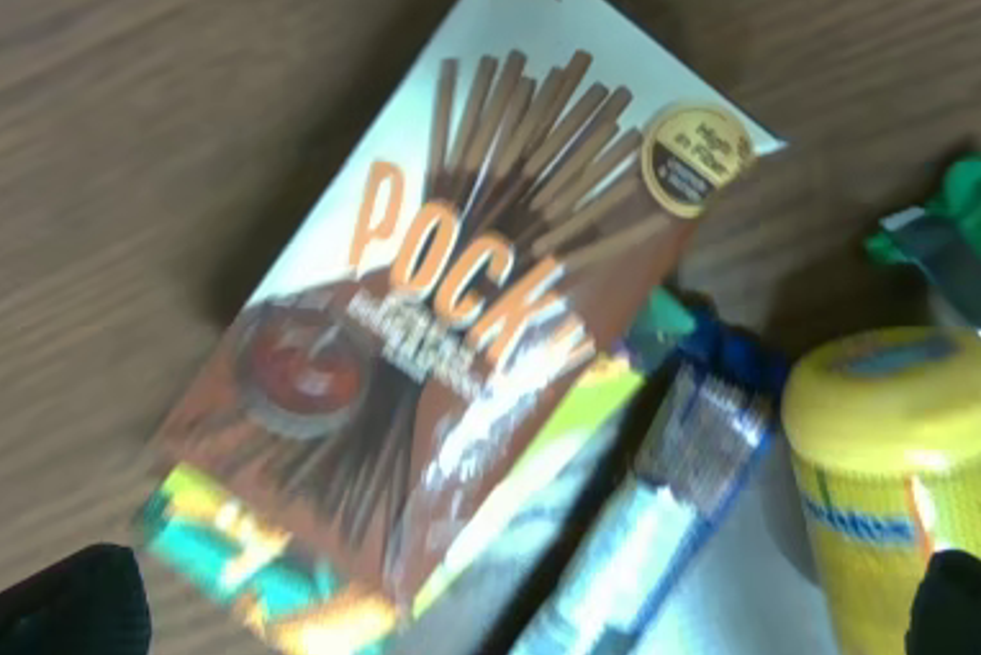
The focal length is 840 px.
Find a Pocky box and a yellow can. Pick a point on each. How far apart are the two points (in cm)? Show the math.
Pocky box: pixel (494, 235), depth ≈ 18.3 cm
Yellow can: pixel (905, 407), depth ≈ 19.2 cm
Gap in the image plane ≈ 10.3 cm
Depth gap = 19.2 − 18.3 = 0.9 cm
Total distance = √(gap in the image plane² + depth gap²) = √(10.3² + 0.9²) = 10.3 cm
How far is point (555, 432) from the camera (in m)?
0.219
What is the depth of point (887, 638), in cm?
20.8
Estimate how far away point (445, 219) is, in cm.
18.4
